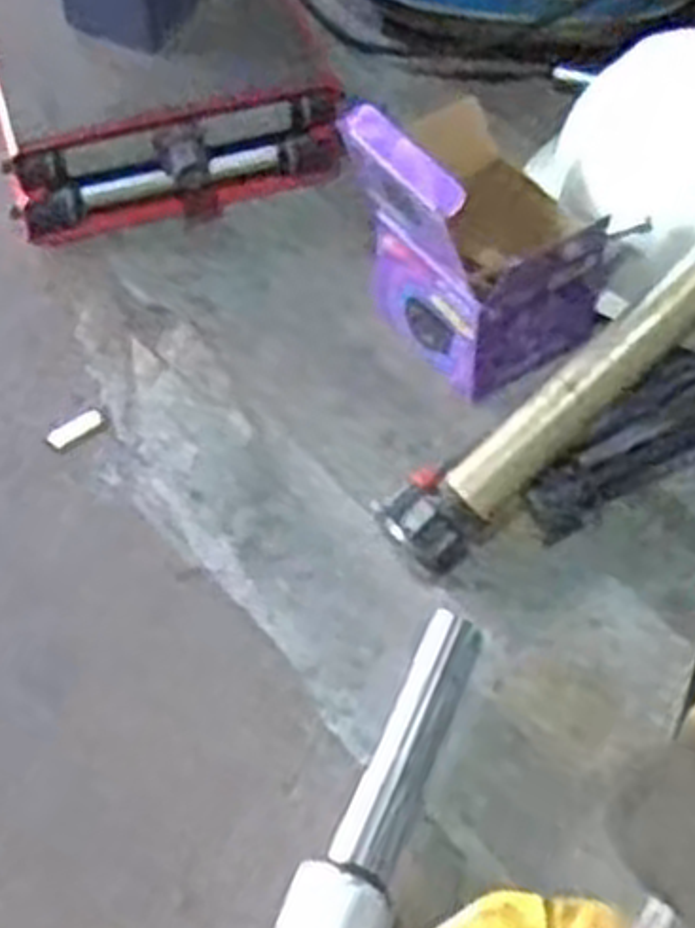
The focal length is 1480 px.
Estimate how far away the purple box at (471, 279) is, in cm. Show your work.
Edges: (338, 127), (598, 303)
Actual size: about 19.3 cm
Size in the image = sqrt((598 - 338)^2 + (303 - 127)^2) = 314 px
Distance from the camera = focal length * actual size / size in the image = 1480 * 19.3 / 314 = 91.0 cm
